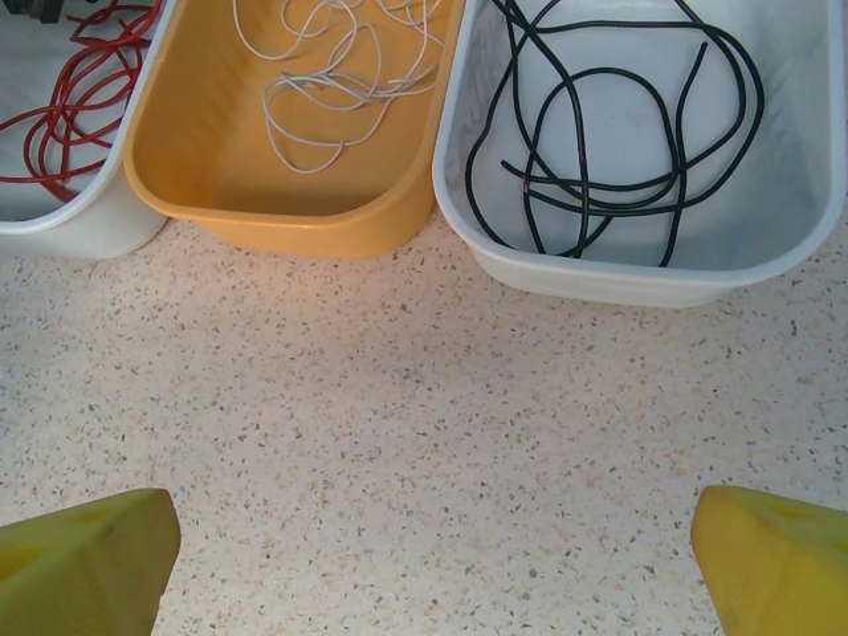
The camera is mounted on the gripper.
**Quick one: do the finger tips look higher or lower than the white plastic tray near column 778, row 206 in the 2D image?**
lower

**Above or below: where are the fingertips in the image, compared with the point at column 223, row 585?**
above

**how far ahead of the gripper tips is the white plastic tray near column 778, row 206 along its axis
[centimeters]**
16.3 centimeters

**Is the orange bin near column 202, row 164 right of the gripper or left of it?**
left

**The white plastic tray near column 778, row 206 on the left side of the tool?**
no

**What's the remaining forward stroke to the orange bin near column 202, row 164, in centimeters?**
25.1 centimeters

